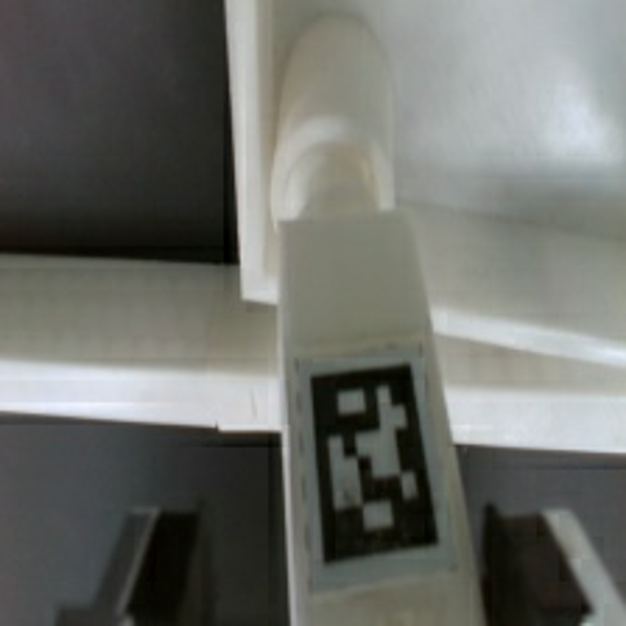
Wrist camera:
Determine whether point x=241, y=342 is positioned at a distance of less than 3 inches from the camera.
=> No.
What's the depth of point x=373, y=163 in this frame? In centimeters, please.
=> Approximately 10.7 centimeters.
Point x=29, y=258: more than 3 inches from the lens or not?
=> Yes.
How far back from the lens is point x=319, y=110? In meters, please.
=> Approximately 0.105 meters.
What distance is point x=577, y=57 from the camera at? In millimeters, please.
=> Approximately 121 millimeters.
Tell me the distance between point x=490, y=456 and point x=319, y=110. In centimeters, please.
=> Approximately 16.0 centimeters.
